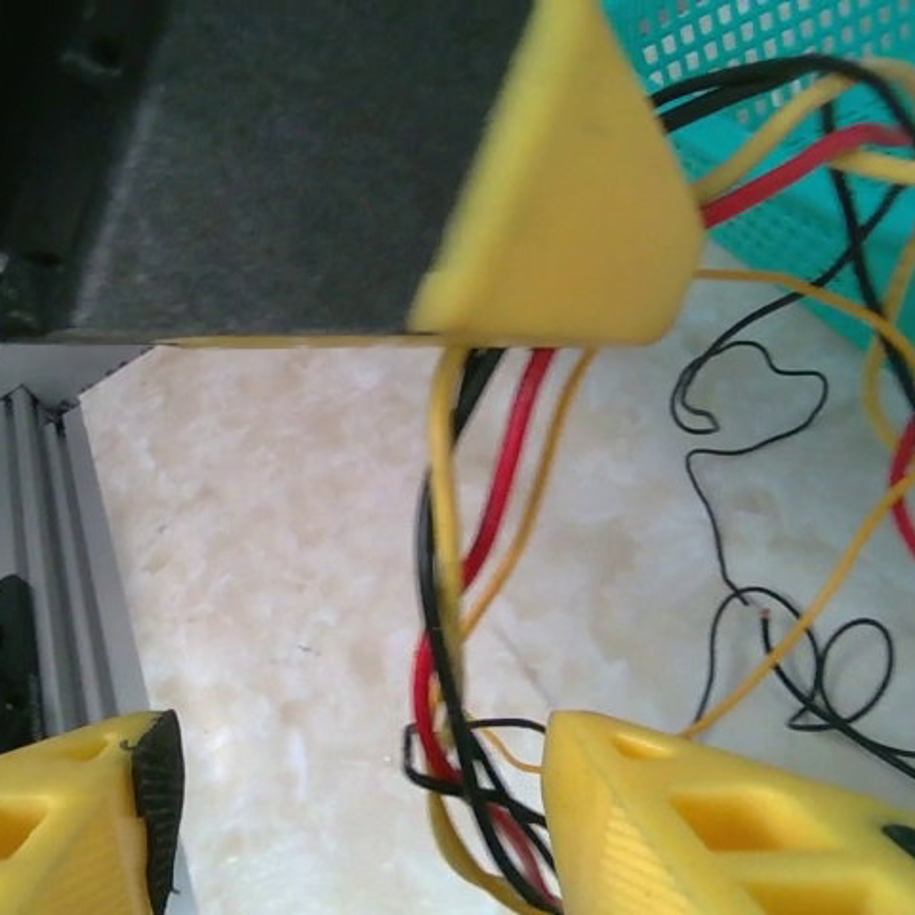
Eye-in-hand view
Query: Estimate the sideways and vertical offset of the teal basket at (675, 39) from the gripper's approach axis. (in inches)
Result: 6.7 in right, 4.1 in up.
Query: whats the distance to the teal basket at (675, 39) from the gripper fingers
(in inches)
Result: 16.9 in.
